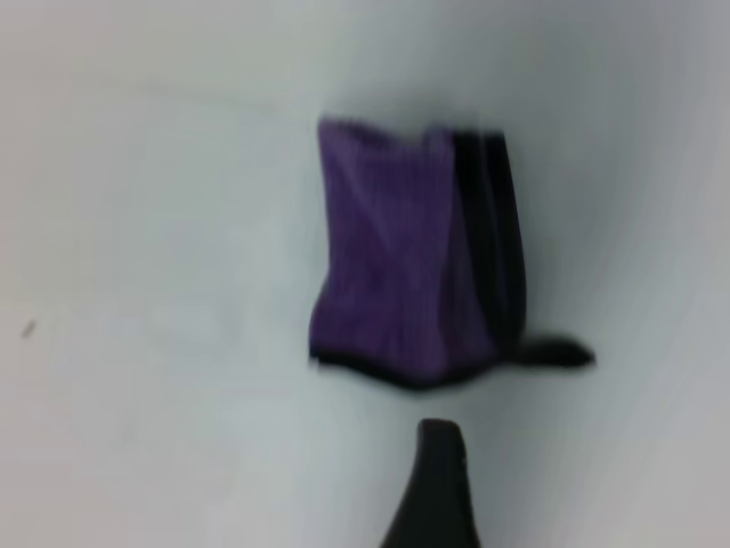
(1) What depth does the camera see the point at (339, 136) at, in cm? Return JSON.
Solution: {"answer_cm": 28.3}
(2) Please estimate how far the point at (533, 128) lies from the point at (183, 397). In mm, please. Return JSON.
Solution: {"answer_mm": 202}
